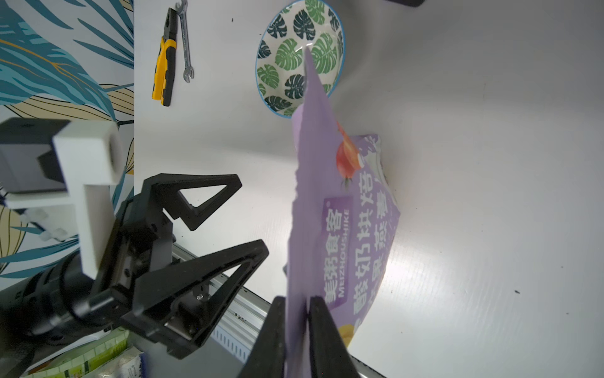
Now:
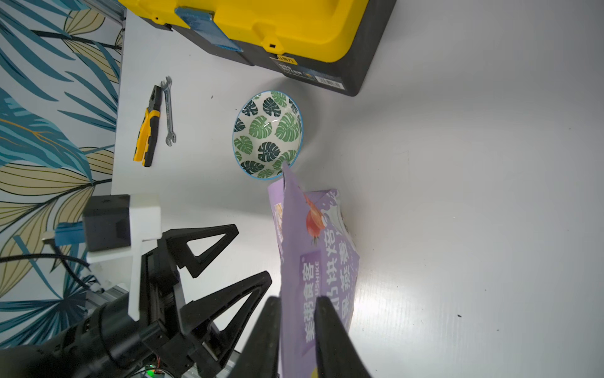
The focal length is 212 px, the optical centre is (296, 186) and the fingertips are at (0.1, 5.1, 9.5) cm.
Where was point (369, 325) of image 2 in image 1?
[399, 288]
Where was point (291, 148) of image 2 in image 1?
[325, 82]
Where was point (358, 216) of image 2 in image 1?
[400, 168]
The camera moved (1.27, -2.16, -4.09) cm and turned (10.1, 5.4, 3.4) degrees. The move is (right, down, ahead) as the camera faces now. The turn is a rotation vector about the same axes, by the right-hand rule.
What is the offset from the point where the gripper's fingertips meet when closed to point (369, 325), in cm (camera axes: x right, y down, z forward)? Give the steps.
In image 1: (399, 288)
Lens distortion: small
Corrected for the turn = (399, 288) rotated by (-10.1, -5.4, -3.4) degrees = (392, 326)
Parallax in x = 392 − 369 = 23 px
Pixels from centre = 392 − 296 = 96 px
Depth = (focal length × move right − pixels from centre × move ahead) ÷ parallax = (212 × 1.27 − 96 × (-4.09)) ÷ 23 = (269.24 − (-392.64)) ÷ 23 = 661.88 ÷ 23 = 28.8 cm
Right of the camera ≈ 9.9 cm
Down from the camera ≈ 17.7 cm
Offset = (right, down, depth) − fingertips = (9.9, 17.7, 28.8) − (0.1, 5.1, 9.5) = (9.8, 12.6, 19.3) cm
Between the fingers? no
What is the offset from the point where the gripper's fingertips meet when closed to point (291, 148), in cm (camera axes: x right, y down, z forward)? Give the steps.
In image 1: (325, 82)
Lens distortion: small, but non-square pixels can throw off triangulation
Depth by eye ≈ 34.3 cm
Right of the camera ≈ -0.9 cm
Down from the camera ≈ -5.6 cm
Offset = (right, down, depth) − fingertips = (-0.9, -5.6, 34.3) − (0.1, 5.1, 9.5) = (-1.0, -10.7, 24.8) cm
Between the fingers? no
